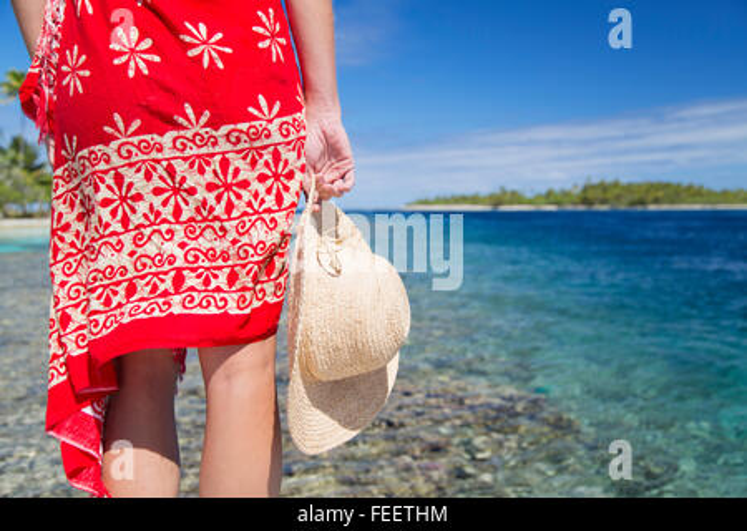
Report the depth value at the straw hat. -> 103.5 centimeters.
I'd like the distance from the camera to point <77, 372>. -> 99.1 centimeters.
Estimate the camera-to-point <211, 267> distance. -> 94.8 centimeters.
